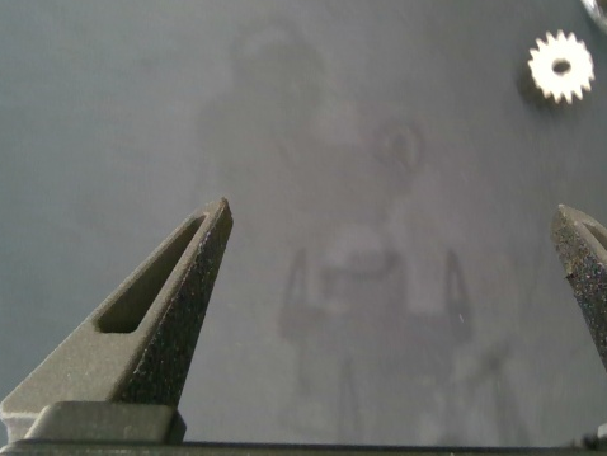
Operator: What would you say the width of the smaller gear @ [561, 64] is? Answer in inches.
Robot: 1.7 inches.
Operator: How far is the smaller gear @ [561, 64] from me, looking through this camera? Answer in inches.
Robot: 11.0 inches.
